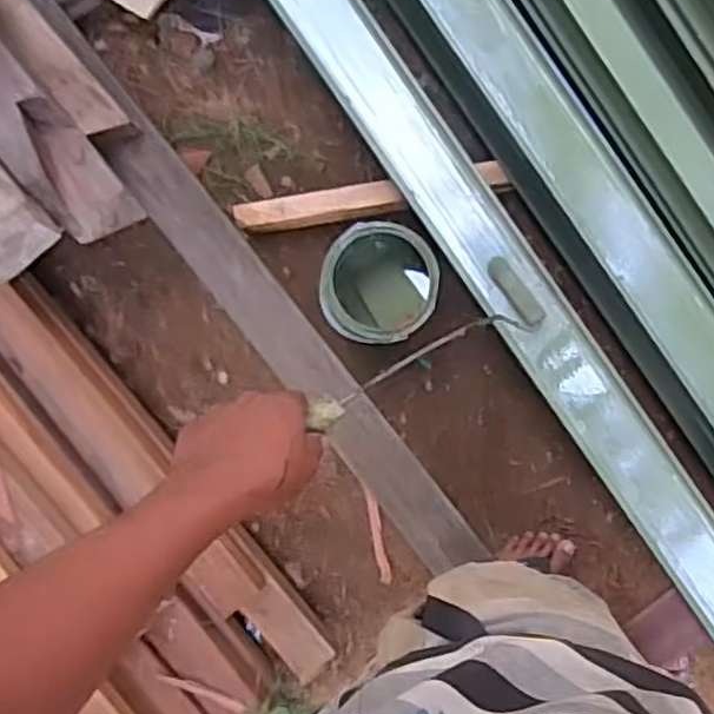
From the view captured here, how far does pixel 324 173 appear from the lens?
1.424 metres

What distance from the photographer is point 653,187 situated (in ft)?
3.482

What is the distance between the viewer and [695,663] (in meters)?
1.261

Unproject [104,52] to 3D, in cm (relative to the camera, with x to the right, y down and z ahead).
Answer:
(-38.0, -48.2, 145.0)

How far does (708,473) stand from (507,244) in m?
0.520

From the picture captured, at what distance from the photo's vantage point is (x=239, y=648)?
1.239 m

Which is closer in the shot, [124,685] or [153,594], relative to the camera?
[153,594]

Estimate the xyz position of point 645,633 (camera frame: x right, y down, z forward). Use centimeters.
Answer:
(41.2, 39.6, 106.3)

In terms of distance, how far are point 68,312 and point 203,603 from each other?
0.516 meters

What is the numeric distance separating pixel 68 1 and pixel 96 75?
16.8 cm

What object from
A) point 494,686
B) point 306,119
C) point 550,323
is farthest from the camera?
point 306,119

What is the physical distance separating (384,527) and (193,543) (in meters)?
0.894

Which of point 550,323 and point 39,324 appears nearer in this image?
point 550,323

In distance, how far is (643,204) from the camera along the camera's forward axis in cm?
107.2

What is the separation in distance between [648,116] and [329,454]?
0.727 metres

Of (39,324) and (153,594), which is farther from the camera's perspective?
(39,324)

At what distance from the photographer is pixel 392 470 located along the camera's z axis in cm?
125.9

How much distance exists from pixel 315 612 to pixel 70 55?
3.012 ft

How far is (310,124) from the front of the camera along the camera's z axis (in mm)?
1418

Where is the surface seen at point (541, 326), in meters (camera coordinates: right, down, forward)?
(0.249, -0.039, 1.040)

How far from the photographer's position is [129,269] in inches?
56.29

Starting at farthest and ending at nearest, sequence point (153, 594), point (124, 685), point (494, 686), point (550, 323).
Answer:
1. point (124, 685)
2. point (550, 323)
3. point (153, 594)
4. point (494, 686)

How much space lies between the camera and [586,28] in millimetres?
1063
